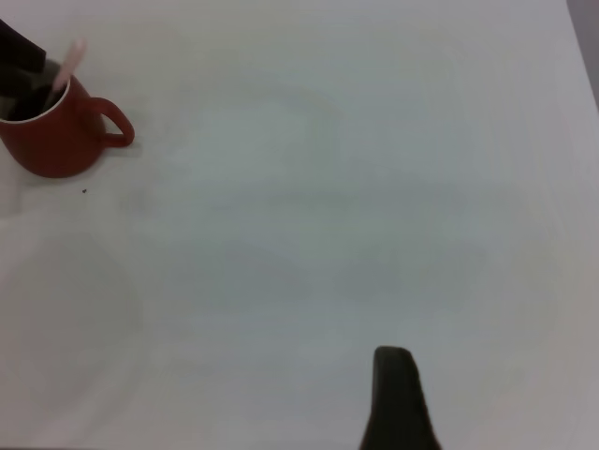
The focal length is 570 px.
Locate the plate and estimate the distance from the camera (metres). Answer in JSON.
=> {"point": null, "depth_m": null}
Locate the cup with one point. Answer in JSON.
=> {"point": [51, 141]}
